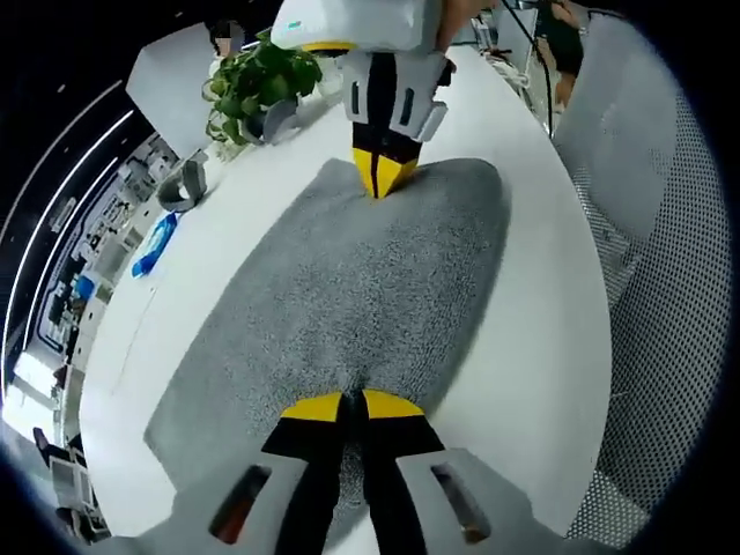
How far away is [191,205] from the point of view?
47.5 centimetres

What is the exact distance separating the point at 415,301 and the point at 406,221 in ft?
0.206

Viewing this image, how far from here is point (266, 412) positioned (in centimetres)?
12.5

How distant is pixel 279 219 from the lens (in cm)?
24.0

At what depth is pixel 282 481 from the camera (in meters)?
0.046

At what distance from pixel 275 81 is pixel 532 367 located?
0.637 meters

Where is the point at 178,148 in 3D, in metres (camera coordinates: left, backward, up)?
(2.678, -2.420, 1.942)

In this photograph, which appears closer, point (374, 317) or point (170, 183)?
point (374, 317)

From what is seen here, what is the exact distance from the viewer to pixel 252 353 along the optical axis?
153 mm

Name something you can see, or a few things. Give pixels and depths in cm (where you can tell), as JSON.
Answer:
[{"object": "grey headset", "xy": [185, 179], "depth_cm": 40.9}, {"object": "potted plant", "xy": [258, 79]}, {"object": "white table", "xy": [544, 347], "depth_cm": 10.1}, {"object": "mesh-backed chair", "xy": [648, 290]}, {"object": "grey towel", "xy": [348, 278], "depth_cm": 16.1}]

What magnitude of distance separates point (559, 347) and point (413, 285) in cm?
9.5

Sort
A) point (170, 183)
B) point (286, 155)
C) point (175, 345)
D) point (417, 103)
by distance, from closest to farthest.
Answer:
1. point (417, 103)
2. point (175, 345)
3. point (286, 155)
4. point (170, 183)

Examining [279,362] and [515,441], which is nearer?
[515,441]

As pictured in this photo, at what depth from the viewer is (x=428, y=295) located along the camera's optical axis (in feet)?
0.447

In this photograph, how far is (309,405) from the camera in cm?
9.2

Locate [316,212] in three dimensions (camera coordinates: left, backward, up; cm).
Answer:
(4.3, -22.1, 6.5)

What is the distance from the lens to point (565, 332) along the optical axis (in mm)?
99

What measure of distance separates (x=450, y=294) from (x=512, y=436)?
0.286 feet
